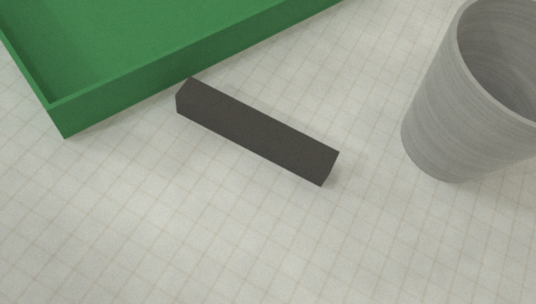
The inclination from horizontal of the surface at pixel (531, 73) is 81 degrees.
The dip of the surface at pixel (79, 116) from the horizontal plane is 90 degrees.
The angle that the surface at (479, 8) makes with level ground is 80 degrees.
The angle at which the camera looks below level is 61 degrees.
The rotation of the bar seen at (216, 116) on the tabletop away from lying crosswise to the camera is 27 degrees.
